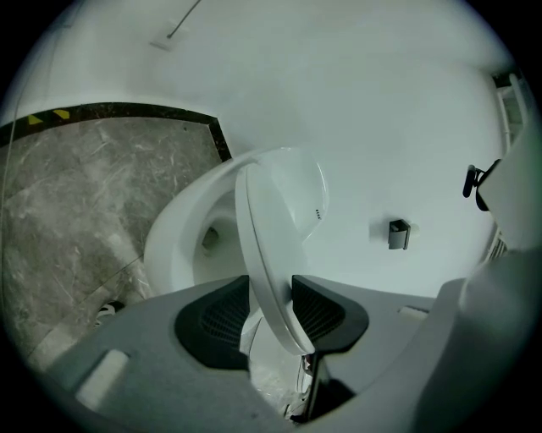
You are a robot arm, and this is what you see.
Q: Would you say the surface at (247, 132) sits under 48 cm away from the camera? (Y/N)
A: N
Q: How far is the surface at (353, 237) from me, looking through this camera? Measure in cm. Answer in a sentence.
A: The depth of the surface at (353, 237) is 80.4 cm.
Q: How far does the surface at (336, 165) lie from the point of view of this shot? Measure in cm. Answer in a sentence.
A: The surface at (336, 165) lies at roughly 67.5 cm from the camera.
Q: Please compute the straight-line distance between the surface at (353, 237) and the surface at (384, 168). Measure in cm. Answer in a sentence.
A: The surface at (384, 168) lies at a distance from the surface at (353, 237) of about 49.3 cm.
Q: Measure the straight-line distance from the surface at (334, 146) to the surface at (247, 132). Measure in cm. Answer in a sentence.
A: The real-world distance between the surface at (334, 146) and the surface at (247, 132) is approximately 55.7 cm.
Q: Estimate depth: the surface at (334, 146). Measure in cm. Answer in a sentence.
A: Seen from the camera, the surface at (334, 146) lies at a depth of 63.6 cm.
